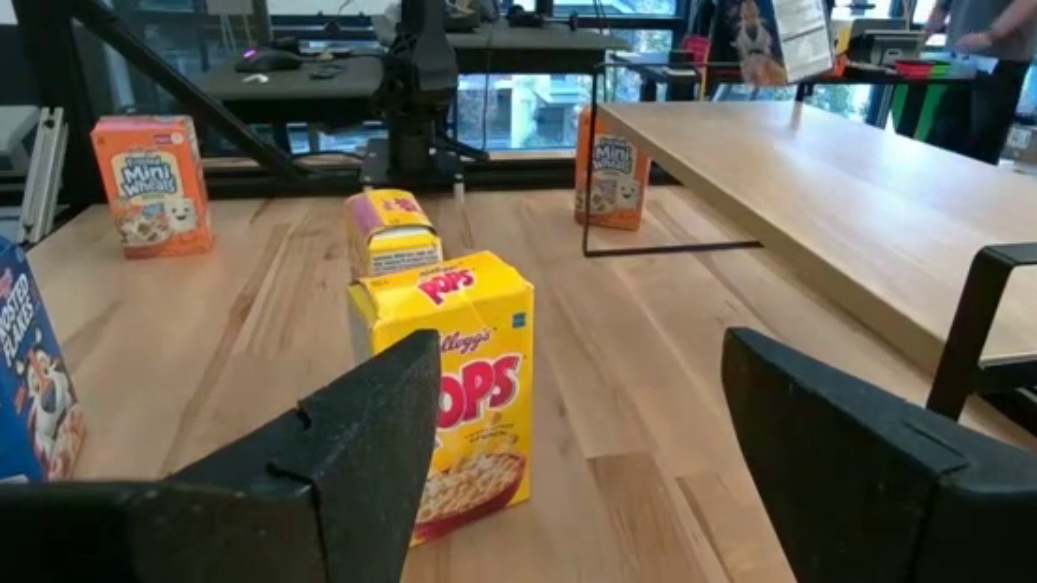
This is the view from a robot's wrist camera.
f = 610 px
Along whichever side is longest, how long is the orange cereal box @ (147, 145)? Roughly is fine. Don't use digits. Thirteen centimetres
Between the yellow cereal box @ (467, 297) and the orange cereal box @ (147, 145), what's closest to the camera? The yellow cereal box
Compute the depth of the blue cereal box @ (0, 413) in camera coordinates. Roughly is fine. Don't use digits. Twenty-six centimetres
